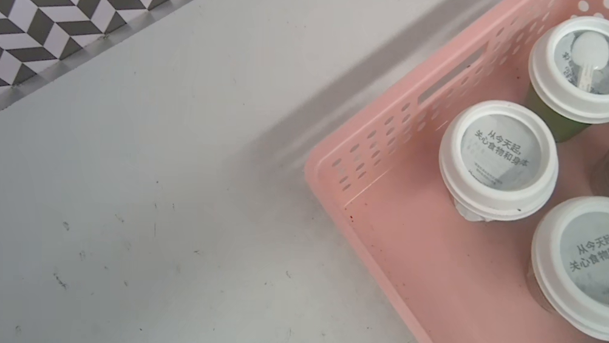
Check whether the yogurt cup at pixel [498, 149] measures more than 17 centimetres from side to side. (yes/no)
no

